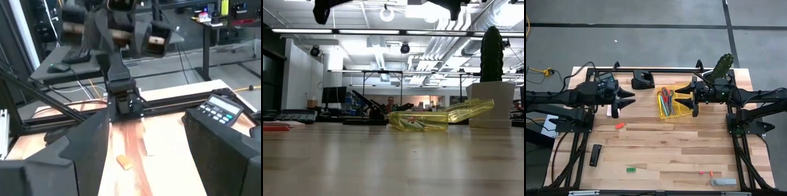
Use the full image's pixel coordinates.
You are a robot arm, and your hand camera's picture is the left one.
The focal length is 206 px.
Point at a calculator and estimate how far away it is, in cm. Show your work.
Location: (218, 108)
Opposite edges: (205, 101), (238, 117)
Apparent size = sqrt((238 - 205)**2 + (117 - 101)**2) = 37 px
True size ~ 10.7 cm
Depth = focal length * true size / apparent size = 206 * 10.7 / 37 = 59.6 cm
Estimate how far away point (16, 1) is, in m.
3.054
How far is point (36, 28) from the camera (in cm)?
339.3
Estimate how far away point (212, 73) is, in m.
2.842
